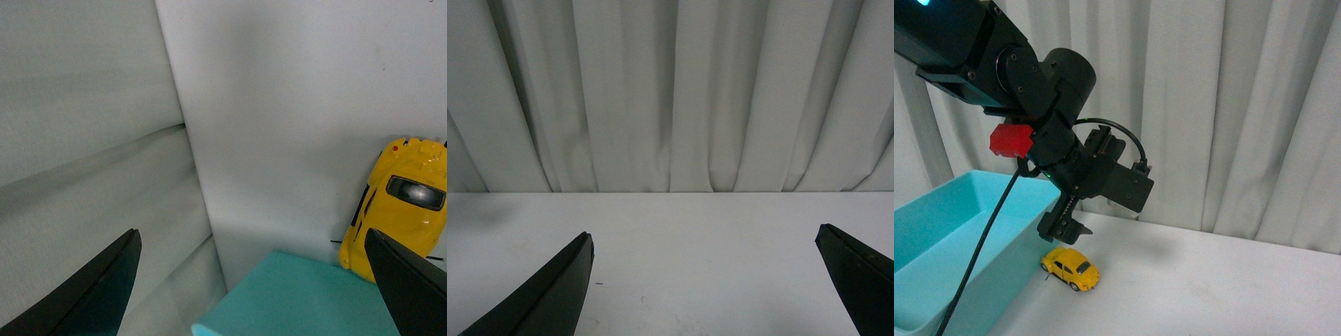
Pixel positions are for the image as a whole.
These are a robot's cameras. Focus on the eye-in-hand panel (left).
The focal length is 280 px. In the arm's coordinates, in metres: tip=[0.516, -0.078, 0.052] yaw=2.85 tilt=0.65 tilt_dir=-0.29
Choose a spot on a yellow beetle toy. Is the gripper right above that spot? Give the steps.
Yellow beetle toy: at (405, 203)
Spot straight below the gripper: (348, 131)
Gap right in the image ≈ 0.045 m
Gap up in the image ≈ -0.019 m
Image right, in the arm's axes = (cos(yaw), sin(yaw)) = (cos(2.85), sin(2.85)) = (-0.958, 0.287)
Image up, in the arm's axes = (-sin(yaw), cos(yaw)) = (-0.287, -0.958)
Move = gap right * image right + gap up * image up = 0.045 * (-0.958, 0.287) + (-0.019) * (-0.287, -0.958) = (-0.038, 0.031) m
New position = tip + move = (0.516, -0.078) + (-0.038, 0.031) = (0.478, -0.047) m
Distance to move = sqrt((-0.038)^2 + 0.031^2) = 0.049 m
Lined up (within 0.02 m)? 0.049 >= 0.02, so no
